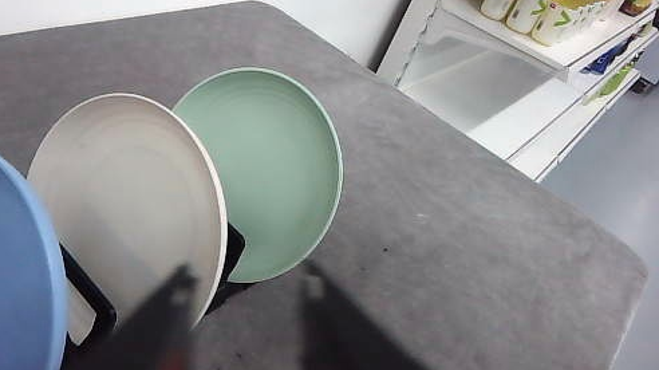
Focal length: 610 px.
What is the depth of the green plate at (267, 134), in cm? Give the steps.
True size: about 19.1 cm
Edges: (238, 69), (300, 260)
Size in the image = sqrt((300 - 238)^2 + (260 - 69)^2) = 201 px
Distance from the camera = focal length * true size / size in the image = 610 * 19.1 / 201 = 58.0 cm
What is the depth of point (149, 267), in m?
0.477
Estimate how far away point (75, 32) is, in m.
0.897
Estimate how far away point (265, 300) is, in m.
0.594
